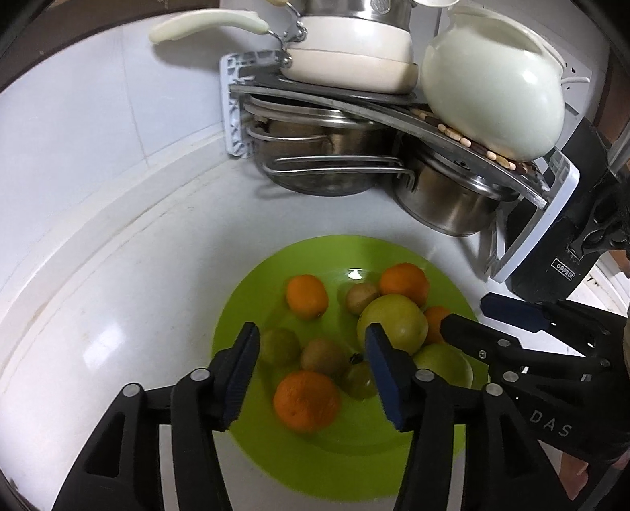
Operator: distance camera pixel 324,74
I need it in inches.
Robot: 8.0 inches
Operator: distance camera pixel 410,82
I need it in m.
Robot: 0.209 metres
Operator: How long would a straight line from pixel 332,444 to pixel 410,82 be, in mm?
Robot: 340 millimetres
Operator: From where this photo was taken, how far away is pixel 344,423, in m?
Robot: 0.141 metres
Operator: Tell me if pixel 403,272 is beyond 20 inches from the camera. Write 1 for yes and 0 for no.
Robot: 0
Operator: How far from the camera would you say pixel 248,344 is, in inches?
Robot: 3.9 inches
